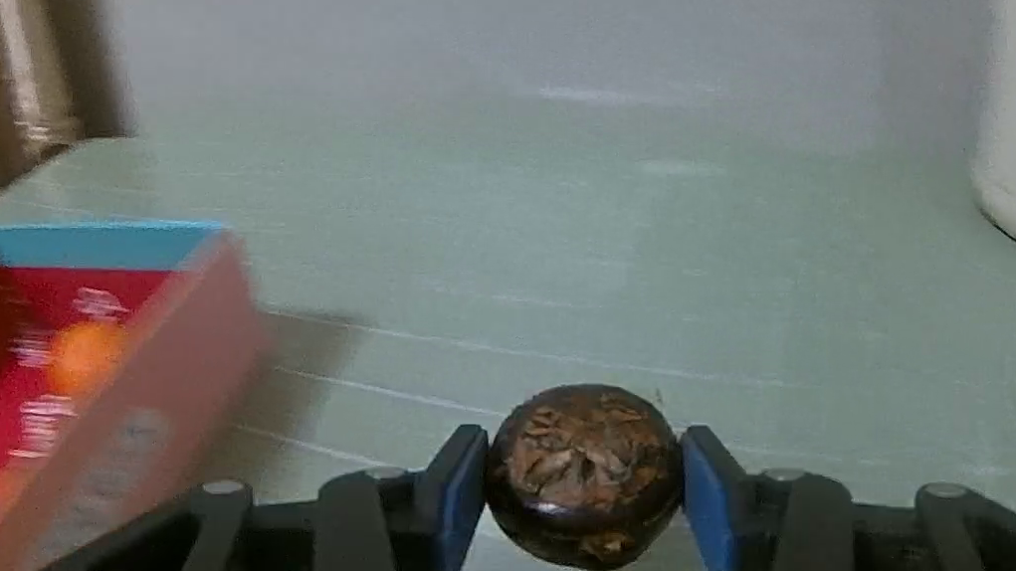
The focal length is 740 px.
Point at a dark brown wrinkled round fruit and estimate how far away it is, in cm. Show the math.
Position in the image: (583, 464)
Edges: (486, 477), (681, 477)
Size in the image = 681 - 486 = 195 px
Actual size ~ 3.2 cm
Depth = focal length * actual size / size in the image = 740 * 3.2 / 195 = 12.1 cm
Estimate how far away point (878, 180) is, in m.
0.38
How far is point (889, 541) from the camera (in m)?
0.08
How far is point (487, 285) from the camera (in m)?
0.31
